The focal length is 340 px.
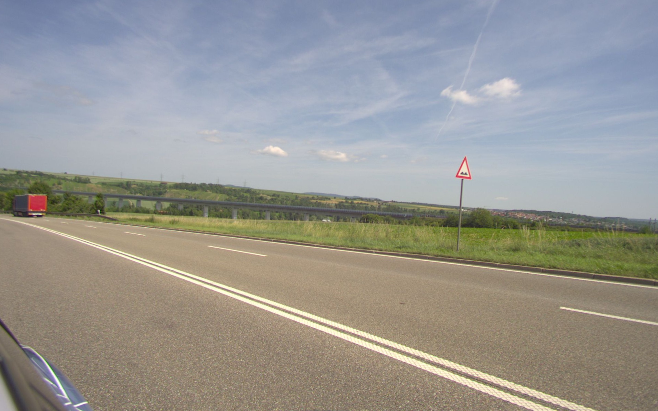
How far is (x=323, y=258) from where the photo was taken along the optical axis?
10.8 metres

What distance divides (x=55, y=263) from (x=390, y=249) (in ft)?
33.0

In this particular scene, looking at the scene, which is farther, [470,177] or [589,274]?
[470,177]

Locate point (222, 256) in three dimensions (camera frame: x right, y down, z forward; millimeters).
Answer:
(-3339, 1654, 11250)

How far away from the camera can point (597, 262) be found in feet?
28.2

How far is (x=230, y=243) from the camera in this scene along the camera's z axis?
15892mm

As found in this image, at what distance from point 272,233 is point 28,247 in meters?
10.2

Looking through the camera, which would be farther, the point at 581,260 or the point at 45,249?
the point at 45,249

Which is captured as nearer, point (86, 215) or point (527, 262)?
point (527, 262)

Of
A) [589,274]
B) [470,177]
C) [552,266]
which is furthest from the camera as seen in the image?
[470,177]

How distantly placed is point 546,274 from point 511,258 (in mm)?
1422

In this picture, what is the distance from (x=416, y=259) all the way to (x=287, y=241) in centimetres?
692

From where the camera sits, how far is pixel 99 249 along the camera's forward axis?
13073 mm

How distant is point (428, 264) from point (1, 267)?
37.4 feet

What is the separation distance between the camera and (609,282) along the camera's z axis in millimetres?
7165

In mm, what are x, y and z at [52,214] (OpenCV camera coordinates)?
(-48835, 1713, 61563)

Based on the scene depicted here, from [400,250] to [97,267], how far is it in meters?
8.88

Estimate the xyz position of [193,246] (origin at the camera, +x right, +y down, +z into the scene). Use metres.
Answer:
(-5.44, 1.71, 14.31)

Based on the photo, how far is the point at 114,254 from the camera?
11.5 m

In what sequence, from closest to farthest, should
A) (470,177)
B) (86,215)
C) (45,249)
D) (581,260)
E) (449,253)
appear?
(581,260) → (449,253) → (470,177) → (45,249) → (86,215)

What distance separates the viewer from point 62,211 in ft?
213

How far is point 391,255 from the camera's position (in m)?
11.3

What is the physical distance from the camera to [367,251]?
1218 cm
